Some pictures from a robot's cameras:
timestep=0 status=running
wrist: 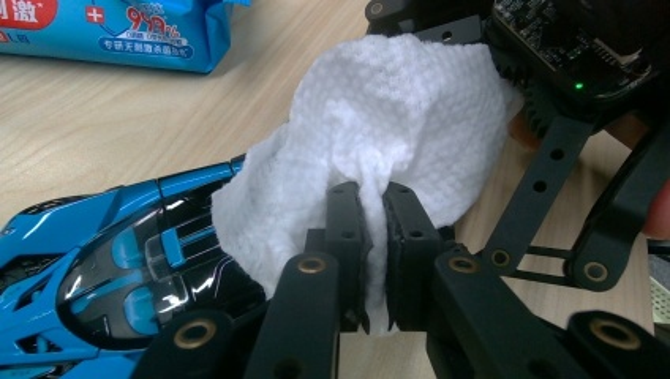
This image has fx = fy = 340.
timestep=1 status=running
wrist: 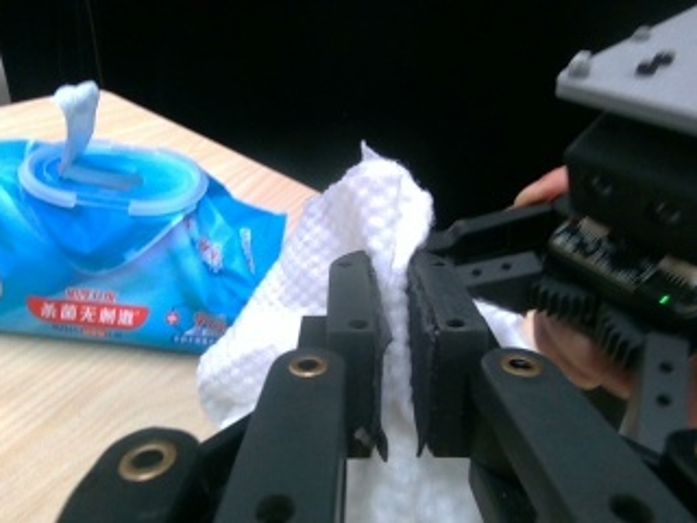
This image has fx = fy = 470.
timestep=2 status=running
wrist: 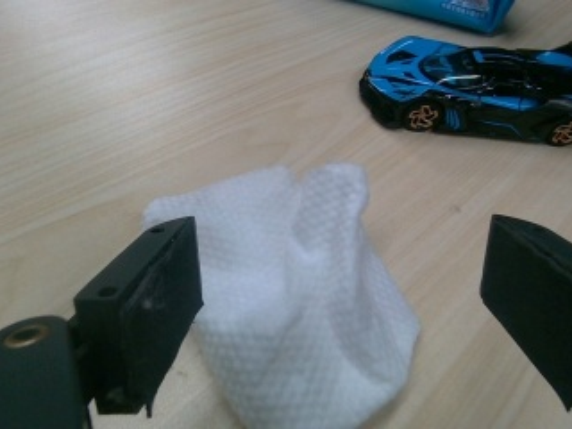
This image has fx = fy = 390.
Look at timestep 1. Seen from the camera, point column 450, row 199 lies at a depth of 89.4 centimetres.
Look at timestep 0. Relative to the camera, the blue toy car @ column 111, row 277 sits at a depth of 9.6 centimetres.
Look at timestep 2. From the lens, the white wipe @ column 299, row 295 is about 13.4 centimetres away.
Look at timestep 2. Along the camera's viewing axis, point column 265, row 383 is 12.1 centimetres out.
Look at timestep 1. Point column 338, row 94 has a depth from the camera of 94.1 centimetres.
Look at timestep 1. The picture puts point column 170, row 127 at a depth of 49.6 centimetres.
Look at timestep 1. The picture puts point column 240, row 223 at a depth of 33.5 centimetres.
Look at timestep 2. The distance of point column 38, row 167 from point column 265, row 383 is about 15.3 centimetres.
